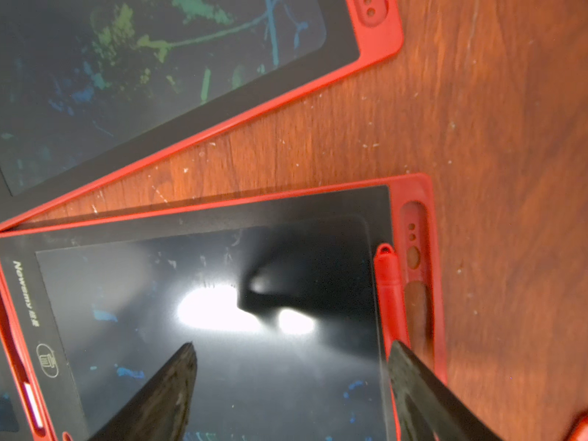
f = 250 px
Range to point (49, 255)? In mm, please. ~130 mm
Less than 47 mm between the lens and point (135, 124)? no
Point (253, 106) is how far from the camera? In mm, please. ~98 mm
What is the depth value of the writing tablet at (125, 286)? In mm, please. ~125 mm
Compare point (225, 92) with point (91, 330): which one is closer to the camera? point (225, 92)
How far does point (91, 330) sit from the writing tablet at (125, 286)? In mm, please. ~35 mm
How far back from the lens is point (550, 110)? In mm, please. ~83 mm
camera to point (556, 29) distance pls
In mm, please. ~78 mm
